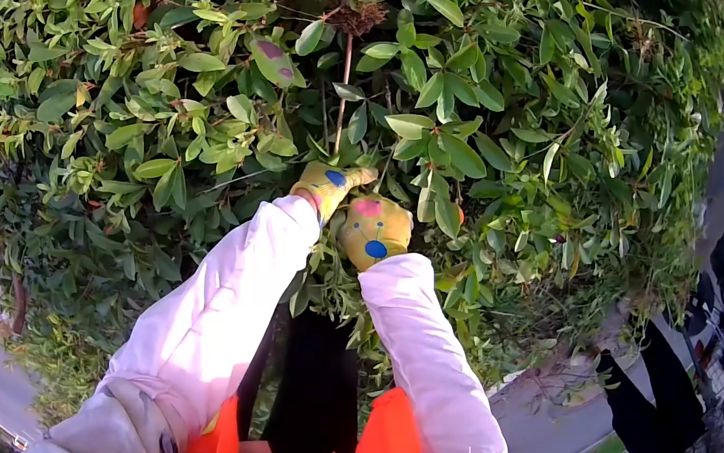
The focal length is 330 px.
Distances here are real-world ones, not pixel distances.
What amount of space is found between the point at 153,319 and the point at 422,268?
10.86 inches

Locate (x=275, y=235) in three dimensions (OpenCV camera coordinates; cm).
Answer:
(-8.5, 0.9, 31.5)

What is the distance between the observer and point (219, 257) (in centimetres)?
27.5

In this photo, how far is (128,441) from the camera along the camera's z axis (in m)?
0.13

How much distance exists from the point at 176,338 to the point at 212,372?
4.1cm

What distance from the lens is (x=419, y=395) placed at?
0.30 metres

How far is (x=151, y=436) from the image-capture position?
0.14 m

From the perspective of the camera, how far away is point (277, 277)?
12.30 inches

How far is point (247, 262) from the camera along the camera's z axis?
27.5 cm

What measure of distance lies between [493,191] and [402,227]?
14.8 centimetres

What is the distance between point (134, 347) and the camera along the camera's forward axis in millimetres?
189

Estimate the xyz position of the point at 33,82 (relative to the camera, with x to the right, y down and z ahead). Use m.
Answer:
(-0.396, -0.195, 0.224)

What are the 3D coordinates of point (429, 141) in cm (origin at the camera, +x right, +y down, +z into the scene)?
(6.7, -8.0, 30.7)

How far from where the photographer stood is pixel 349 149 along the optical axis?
1.453 feet

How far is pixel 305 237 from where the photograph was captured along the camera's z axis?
0.34 metres

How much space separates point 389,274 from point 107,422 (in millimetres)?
295

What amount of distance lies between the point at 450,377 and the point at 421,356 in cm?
3.9
